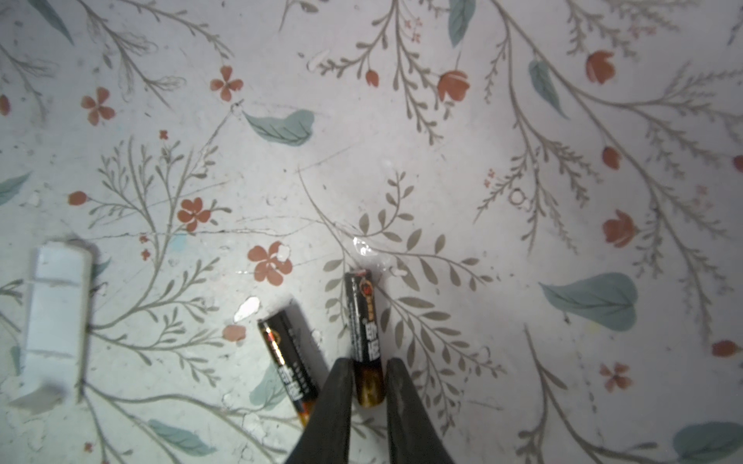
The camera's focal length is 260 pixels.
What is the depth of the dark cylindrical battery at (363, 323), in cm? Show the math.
True size ≈ 4.5 cm
Edge pixels: (358, 271), (372, 406)
Size in the image = √((372 − 358)² + (406 − 271)²) = 136 px
Distance = focal length × true size ÷ size in the image = 260 × 4.5 ÷ 136 = 8.6 cm
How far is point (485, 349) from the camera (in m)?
0.096
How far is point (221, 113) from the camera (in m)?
0.102
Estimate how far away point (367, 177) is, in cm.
9.9
